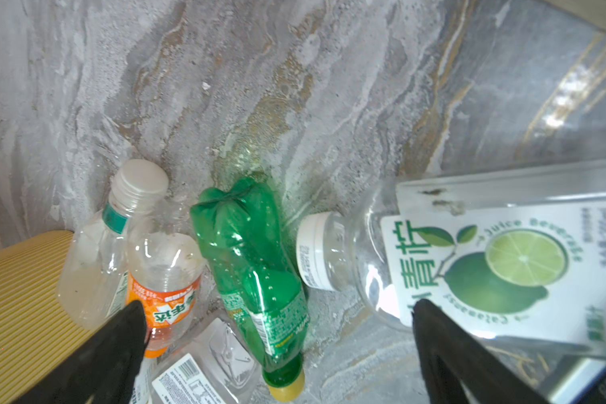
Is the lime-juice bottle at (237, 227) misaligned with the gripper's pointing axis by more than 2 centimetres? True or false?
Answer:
true
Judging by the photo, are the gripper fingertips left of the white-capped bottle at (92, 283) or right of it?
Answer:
right
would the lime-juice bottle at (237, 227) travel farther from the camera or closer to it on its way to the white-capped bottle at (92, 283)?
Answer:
farther
